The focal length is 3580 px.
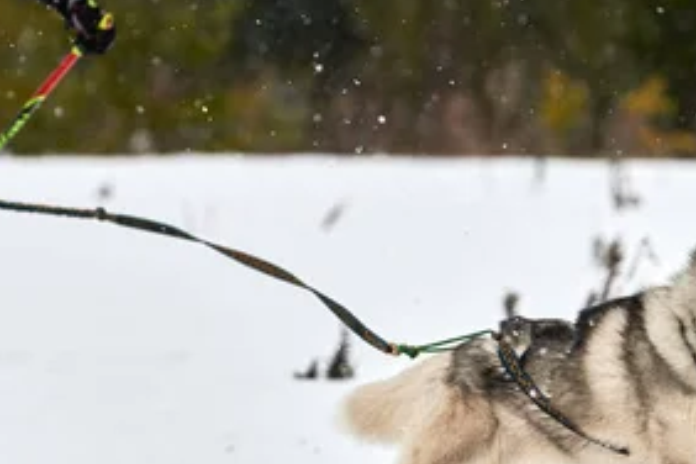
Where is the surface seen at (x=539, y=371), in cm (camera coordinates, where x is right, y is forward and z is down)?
(47, 876, 34)

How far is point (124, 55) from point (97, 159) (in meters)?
13.9

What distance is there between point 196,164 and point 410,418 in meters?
14.7

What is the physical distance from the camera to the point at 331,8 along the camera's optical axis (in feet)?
158

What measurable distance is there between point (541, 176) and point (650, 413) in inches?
502

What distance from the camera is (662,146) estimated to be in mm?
38749

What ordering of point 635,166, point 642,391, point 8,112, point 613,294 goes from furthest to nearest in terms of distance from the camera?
point 8,112 > point 635,166 > point 613,294 > point 642,391

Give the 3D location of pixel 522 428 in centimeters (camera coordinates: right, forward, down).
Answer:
(42, 865, 47)

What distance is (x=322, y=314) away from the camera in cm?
1653

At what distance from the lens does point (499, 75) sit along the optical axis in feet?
124

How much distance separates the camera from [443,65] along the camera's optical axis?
4320cm

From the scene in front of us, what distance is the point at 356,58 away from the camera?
46984 millimetres

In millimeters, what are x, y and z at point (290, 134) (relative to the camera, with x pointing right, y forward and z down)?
(-689, 42541, -1157)

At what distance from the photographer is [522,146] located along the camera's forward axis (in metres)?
30.2

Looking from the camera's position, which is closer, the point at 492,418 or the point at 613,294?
the point at 492,418

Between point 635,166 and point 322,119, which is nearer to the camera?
point 635,166

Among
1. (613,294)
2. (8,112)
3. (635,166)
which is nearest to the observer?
(613,294)

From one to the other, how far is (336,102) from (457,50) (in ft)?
14.5

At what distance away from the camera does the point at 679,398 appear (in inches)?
329

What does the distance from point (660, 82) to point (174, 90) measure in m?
5.46

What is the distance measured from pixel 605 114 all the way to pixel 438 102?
565 cm

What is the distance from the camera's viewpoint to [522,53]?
42.2 metres
